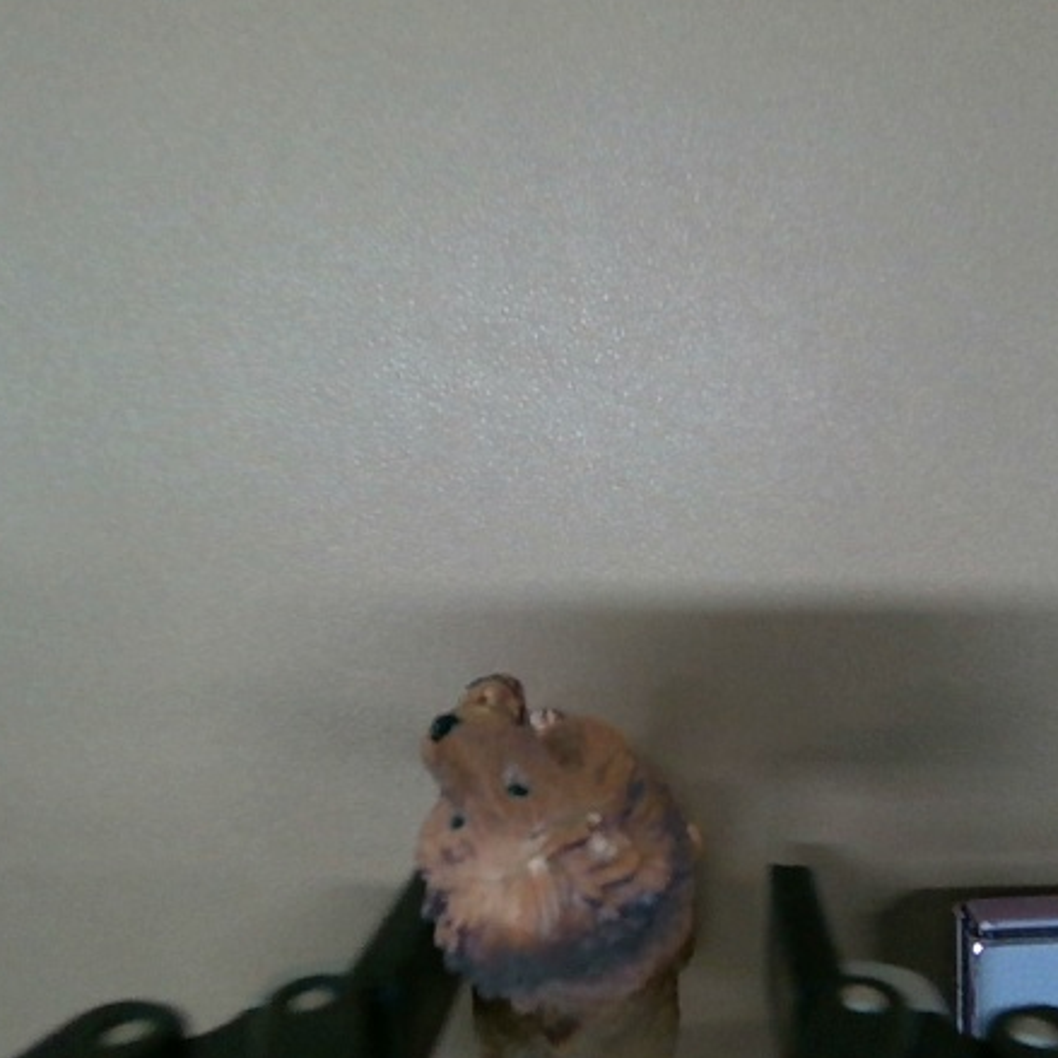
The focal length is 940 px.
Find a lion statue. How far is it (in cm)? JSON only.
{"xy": [555, 851], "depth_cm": 11.0}
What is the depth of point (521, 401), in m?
0.168
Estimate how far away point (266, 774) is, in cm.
17.6
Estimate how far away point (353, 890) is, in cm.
17.7
